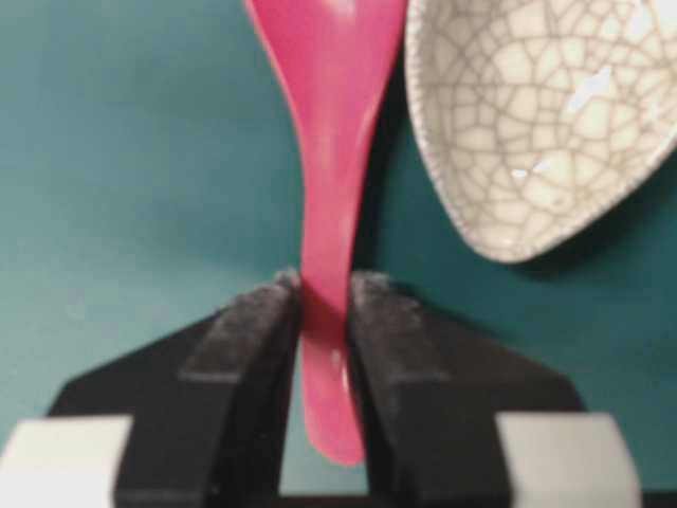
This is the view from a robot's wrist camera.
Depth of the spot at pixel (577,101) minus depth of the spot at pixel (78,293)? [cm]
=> -2.9
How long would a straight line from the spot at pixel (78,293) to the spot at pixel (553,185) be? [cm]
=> 11.9
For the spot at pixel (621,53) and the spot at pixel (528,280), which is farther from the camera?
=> spot at pixel (528,280)
